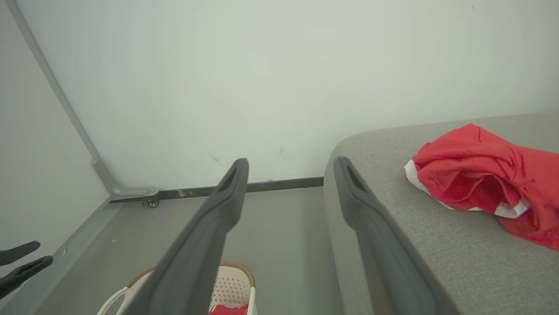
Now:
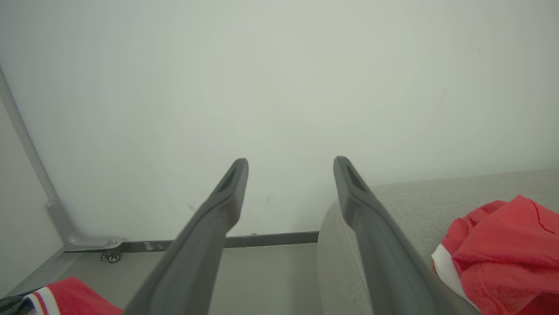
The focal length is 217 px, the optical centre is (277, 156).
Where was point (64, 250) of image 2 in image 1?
[111, 199]
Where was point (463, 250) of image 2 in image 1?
[422, 156]
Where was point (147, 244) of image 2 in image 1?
[180, 191]
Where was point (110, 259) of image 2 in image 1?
[150, 204]
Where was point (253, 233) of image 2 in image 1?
[269, 180]
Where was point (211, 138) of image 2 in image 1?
[229, 96]
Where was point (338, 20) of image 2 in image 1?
out of view
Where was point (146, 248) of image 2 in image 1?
[179, 195]
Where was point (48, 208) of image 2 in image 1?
[93, 165]
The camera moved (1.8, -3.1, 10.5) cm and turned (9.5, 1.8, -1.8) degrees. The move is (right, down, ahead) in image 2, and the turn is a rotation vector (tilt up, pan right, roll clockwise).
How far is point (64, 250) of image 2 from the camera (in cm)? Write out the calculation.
In image 1: (111, 199)
Lens distortion: too large to triangulate
Depth by eye ≈ 75.7 cm
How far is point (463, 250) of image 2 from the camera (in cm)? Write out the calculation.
In image 1: (422, 156)
Lens distortion: too large to triangulate
Depth by eye ≈ 18.9 cm
